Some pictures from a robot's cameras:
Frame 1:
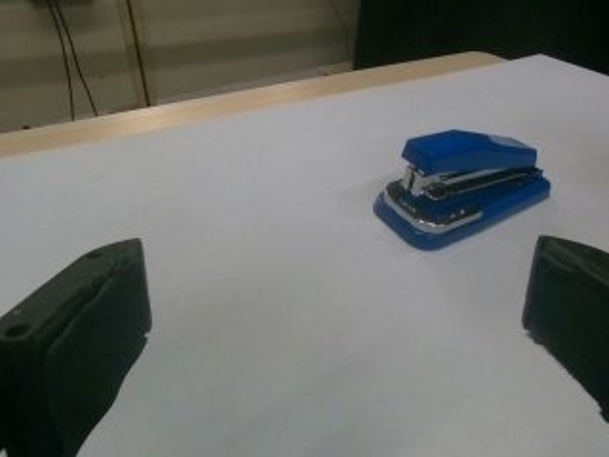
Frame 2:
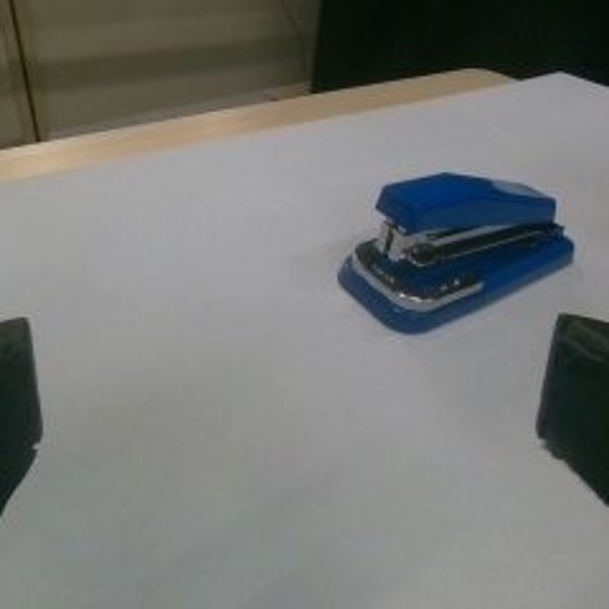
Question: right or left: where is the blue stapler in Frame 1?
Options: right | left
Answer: right

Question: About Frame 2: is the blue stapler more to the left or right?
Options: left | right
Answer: right

